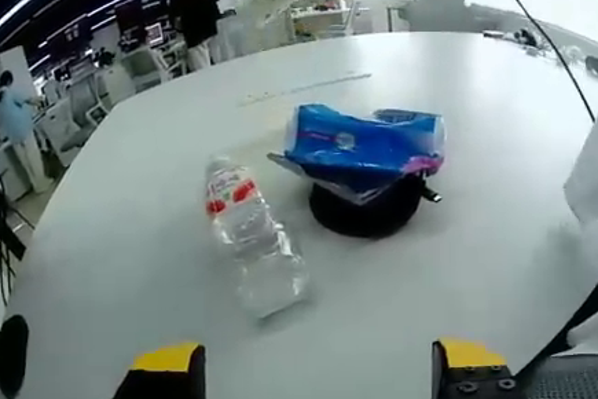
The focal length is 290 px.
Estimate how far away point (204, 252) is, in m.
0.26
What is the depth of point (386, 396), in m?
0.15
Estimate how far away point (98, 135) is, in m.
0.62
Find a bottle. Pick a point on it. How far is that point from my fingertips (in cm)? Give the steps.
Where the fingertips would meet: at (313, 331), depth: about 12.4 cm
Bottle: at (274, 279), depth: about 19.8 cm
Forward = object depth - fingertip depth = 19.8 - 12.4 = 7.4 cm
Right of the fingertips: about -2.9 cm
Down from the fingertips: about -0.8 cm
Distance = sqrt(forward^2 + right^2 + down^2) = sqrt(7.4^2 + (-2.9)^2 + (-0.8)^2) = 8.0 cm
